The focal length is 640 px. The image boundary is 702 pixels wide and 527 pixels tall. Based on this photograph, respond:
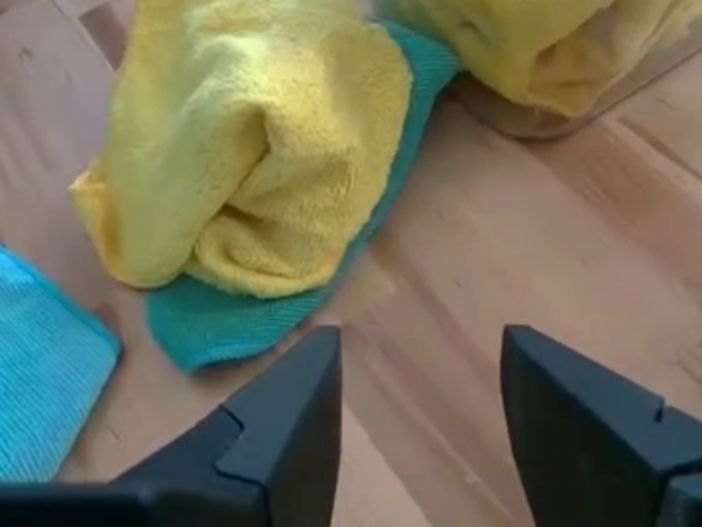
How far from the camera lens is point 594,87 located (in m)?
0.278

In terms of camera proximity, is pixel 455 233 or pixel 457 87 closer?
pixel 455 233

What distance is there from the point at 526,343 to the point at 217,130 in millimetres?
159

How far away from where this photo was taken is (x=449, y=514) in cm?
21.3

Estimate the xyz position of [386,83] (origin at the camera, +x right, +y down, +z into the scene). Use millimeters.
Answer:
(15, -75, 263)

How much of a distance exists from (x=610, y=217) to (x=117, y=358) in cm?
21.1

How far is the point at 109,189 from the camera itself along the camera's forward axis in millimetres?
283

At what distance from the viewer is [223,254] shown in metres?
0.254

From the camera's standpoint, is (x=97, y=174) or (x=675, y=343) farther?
(x=97, y=174)

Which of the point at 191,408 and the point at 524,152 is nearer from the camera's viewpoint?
the point at 191,408

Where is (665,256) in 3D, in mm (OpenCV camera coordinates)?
(126, -3, 252)

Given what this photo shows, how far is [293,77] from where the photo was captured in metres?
0.228

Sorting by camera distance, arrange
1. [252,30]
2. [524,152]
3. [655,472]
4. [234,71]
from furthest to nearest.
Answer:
1. [524,152]
2. [252,30]
3. [234,71]
4. [655,472]

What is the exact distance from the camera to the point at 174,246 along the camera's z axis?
0.831 ft

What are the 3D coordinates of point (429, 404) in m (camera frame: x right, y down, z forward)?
(0.029, 0.051, 0.234)

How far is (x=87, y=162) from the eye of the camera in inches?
12.77

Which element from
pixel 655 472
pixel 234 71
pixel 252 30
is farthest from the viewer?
pixel 252 30

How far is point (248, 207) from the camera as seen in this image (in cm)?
24.6

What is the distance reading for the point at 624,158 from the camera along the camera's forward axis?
0.280m

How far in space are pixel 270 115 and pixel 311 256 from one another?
0.060 m

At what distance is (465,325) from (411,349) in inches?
0.90

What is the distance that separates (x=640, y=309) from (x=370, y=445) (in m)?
0.114

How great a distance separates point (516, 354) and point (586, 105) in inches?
8.60
